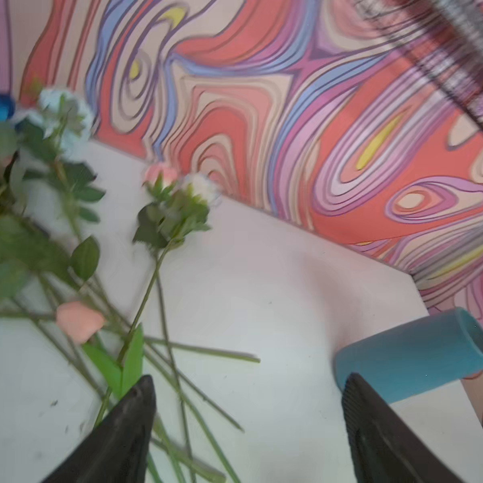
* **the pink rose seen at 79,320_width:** 0.044 m
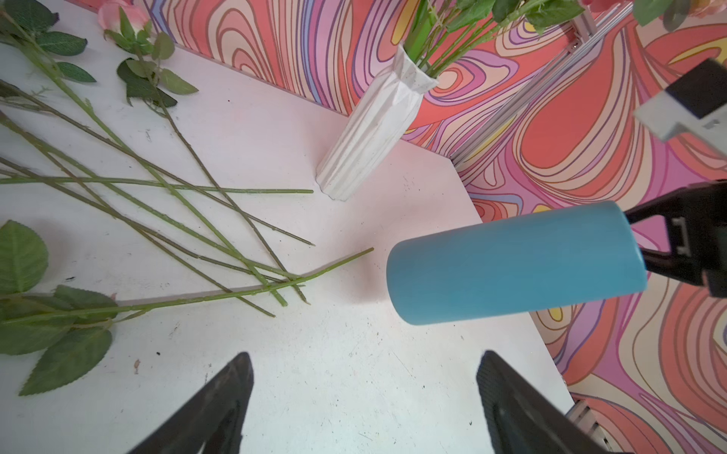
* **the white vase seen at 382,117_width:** 0.076 m
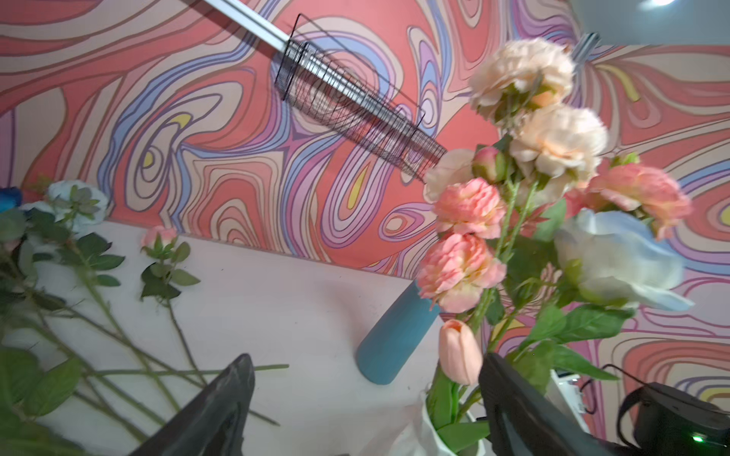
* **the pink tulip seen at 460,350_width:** 0.033 m
